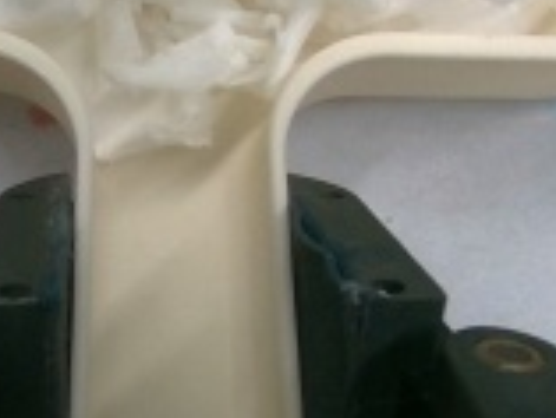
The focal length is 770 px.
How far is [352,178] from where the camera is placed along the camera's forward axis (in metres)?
0.121

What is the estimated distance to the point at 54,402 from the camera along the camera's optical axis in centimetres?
7.0

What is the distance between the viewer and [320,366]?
0.083 meters

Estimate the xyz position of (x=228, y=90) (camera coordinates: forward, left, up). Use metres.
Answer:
(0.101, 0.007, 0.015)

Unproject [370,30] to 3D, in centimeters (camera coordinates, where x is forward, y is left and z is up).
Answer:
(10.8, -1.1, 2.3)

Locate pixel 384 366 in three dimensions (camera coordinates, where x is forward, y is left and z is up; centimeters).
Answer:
(7.6, -1.0, -1.5)

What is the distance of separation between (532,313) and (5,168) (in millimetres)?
82

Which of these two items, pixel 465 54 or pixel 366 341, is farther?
pixel 465 54

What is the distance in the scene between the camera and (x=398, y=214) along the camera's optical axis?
123 mm

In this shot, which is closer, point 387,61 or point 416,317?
point 416,317

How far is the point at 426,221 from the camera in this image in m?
0.124

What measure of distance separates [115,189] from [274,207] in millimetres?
22

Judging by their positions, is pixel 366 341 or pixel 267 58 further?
pixel 267 58

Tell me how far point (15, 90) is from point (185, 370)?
0.043 meters

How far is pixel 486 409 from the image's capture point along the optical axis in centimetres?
6.6

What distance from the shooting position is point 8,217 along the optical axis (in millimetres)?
84

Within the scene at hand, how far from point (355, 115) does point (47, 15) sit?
50mm

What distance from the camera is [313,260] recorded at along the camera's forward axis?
0.276 ft

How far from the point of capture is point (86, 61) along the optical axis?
9.8cm

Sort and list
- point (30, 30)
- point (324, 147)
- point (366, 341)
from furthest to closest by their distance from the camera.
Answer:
point (324, 147)
point (30, 30)
point (366, 341)

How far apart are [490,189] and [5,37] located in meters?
0.077

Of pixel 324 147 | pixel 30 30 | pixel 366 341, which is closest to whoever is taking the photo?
pixel 366 341
